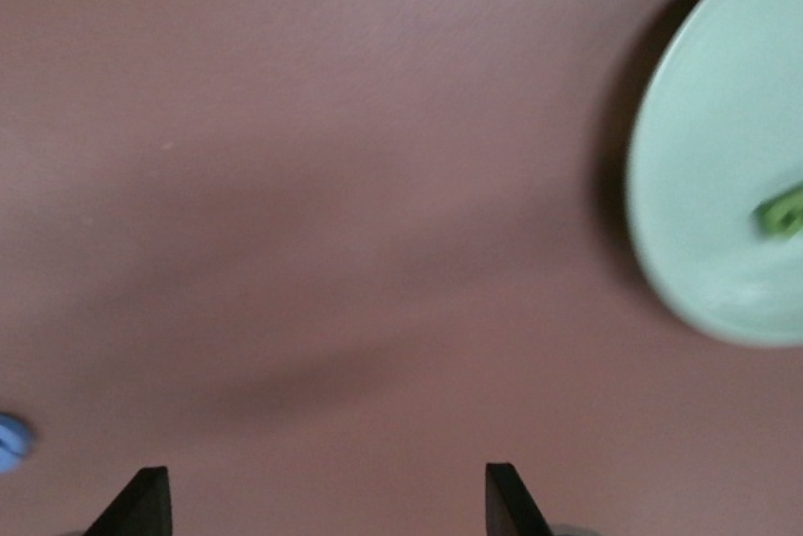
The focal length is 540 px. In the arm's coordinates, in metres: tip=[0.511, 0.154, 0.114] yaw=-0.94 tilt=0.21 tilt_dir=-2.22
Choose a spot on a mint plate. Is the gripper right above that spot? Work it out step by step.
Mint plate: at (706, 195)
Spot straight below the gripper: (325, 322)
Error right in the image ~ 0.192 m
Error up in the image ~ 0.063 m
Image right, in the arm's axes = (cos(yaw), sin(yaw)) = (cos(-0.94), sin(-0.94)) = (0.590, -0.808)
Image up, in the arm's axes = (-sin(yaw), cos(yaw)) = (0.808, 0.590)
Move = error right * image right + error up * image up = 0.192 * (0.590, -0.808) + 0.063 * (0.808, 0.590) = (0.164, -0.118) m
New position = tip + move = (0.511, 0.154) + (0.164, -0.118) = (0.675, 0.036) m
Length of the move = sqrt(0.164**2 + (-0.118)**2) = 0.202 m
Lined up (within 0.02 m)? 0.202 >= 0.02, so no
